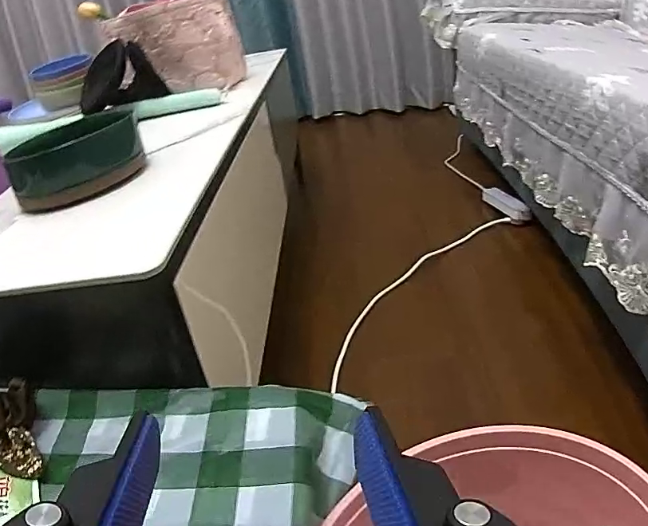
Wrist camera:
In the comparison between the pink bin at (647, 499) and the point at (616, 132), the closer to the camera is the pink bin at (647, 499).
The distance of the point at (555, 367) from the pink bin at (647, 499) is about 49 cm.
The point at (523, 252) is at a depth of 100 cm.
